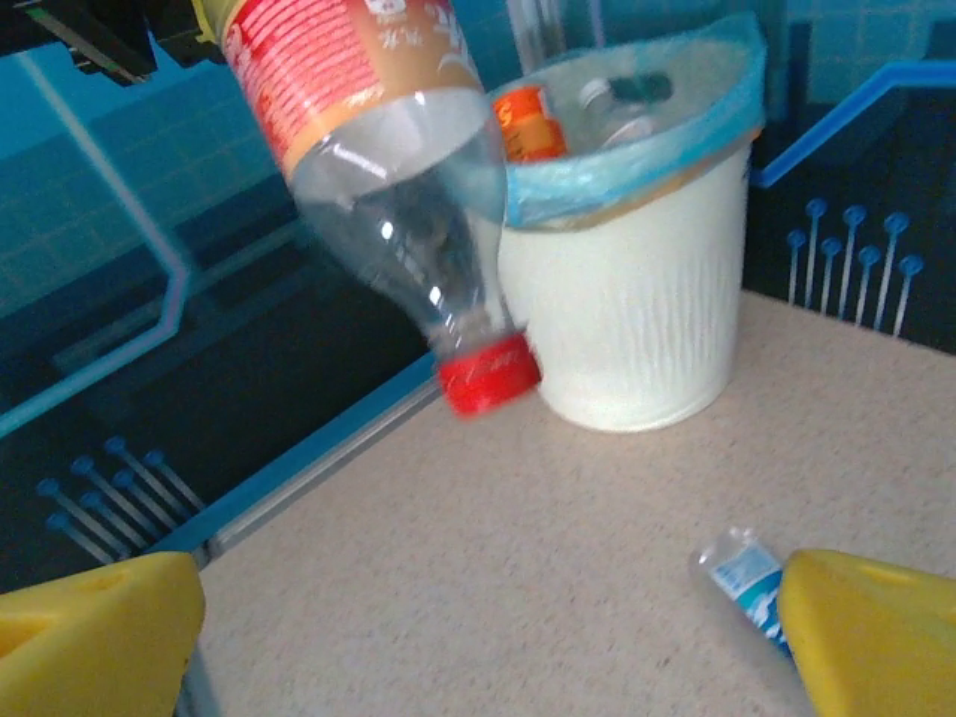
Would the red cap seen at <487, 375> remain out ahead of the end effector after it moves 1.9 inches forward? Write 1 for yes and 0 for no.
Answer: 1
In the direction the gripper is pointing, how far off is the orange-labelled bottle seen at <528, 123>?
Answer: 433 millimetres along the approach axis.
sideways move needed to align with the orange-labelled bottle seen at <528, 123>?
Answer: It comes to 35 millimetres right.
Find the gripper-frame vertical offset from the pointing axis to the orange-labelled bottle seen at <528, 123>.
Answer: Go 39 millimetres up.
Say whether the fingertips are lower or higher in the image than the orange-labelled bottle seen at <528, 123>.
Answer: The fingertips are lower in the image.
